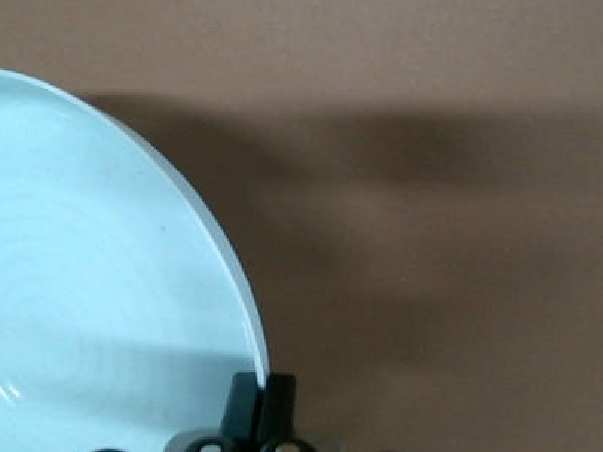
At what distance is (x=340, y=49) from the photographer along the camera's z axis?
0.700 feet

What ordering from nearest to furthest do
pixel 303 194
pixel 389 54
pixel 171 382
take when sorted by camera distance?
pixel 171 382 → pixel 389 54 → pixel 303 194

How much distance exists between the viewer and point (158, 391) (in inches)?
7.55

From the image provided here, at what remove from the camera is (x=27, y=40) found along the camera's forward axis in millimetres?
230

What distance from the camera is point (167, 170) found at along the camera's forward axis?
149 mm

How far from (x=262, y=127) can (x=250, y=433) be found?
0.128 m

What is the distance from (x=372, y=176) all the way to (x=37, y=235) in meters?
0.122

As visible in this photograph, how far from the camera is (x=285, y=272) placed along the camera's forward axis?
24.2 centimetres

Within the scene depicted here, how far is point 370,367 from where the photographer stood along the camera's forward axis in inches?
9.82

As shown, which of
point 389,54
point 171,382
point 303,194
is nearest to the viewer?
point 171,382

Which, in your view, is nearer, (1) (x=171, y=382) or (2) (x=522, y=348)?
(1) (x=171, y=382)

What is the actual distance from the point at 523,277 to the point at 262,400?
0.130 meters

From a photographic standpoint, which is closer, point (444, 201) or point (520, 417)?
point (444, 201)

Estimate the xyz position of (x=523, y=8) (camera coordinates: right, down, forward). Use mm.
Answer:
(79, -78, 200)

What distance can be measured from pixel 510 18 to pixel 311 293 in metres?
0.131

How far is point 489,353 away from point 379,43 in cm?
13.3

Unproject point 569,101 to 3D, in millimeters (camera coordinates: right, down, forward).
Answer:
(98, -45, 207)

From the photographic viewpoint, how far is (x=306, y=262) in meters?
0.240

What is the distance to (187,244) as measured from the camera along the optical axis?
0.563 feet

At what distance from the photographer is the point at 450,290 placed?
234mm

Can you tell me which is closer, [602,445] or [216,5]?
[216,5]

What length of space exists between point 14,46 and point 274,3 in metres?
0.109

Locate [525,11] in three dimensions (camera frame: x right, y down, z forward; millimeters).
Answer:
(80, -77, 200)
